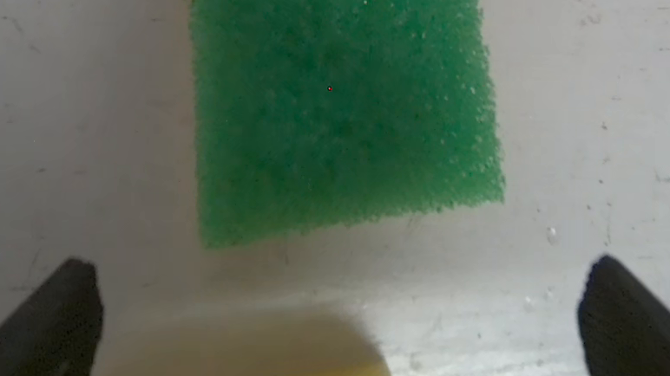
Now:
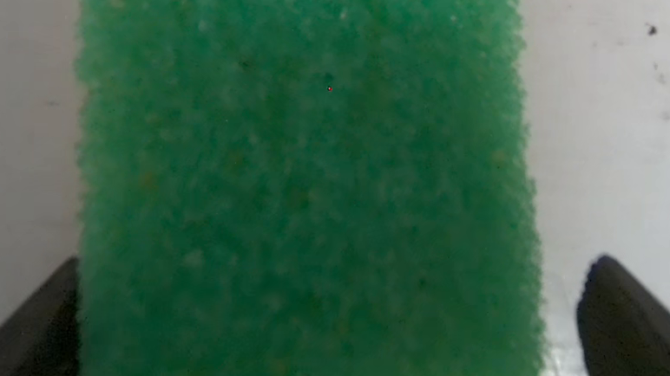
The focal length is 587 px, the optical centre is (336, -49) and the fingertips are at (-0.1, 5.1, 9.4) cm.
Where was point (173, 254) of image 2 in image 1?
[256, 94]
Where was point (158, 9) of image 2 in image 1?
out of view
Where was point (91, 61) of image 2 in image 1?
out of view
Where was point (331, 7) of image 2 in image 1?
out of view
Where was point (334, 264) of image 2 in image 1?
[360, 102]
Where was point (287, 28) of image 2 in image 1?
out of view
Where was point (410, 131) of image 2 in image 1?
[404, 17]
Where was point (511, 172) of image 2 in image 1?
[472, 41]
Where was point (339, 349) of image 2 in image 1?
[365, 157]
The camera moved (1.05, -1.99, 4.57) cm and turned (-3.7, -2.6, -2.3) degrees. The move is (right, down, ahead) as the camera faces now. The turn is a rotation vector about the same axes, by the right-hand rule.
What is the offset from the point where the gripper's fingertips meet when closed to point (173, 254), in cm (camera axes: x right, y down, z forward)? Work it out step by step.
Match in image 1: (256, 94)
Lens distortion: small
Corrected for the turn = (256, 94) rotated by (3.7, 2.6, 2.3) degrees = (279, 51)
Disparity in y = 51 − 254 = -203 px
Pixels from centre = 51 − (-49) = 100 px
Depth = (focal length × move down − pixels from centre × move ahead) / disparity = (587 × (-1.99) − 100 × 4.57) / (-203) = (-1168.13 − 457) / (-203) = -1625.13 / (-203) = 8.0 cm
Right of the camera ≈ -2.2 cm
Down from the camera ≈ 3.9 cm
Offset = (right, down, depth) − fingertips = (-2.2, 3.9, 8.0) − (-0.1, 5.1, 9.4) = (-2.1, -1.2, -1.4) cm
Would the fingertips close on that exact spot? maybe
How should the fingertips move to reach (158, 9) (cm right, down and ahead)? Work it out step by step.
Match in image 1: out of view, so can't triangulate
Depth ≈ 8.7 cm
Right of the camera = (x − centre x) × depth / focal length = (158 − 336) × 8.7 / 587 = -2.6 cm
Down from the camera = (y − centre y) × depth / focal length = (9 − (-49)) × 8.7 / 587 = 0.9 cm
Offset = (right, down, depth) − fingertips = (-2.6, 0.9, 8.7) − (-0.1, 5.1, 9.4) = (-2.5, -4.2, -0.7) cm
Would the fingertips close on that exact spot? no
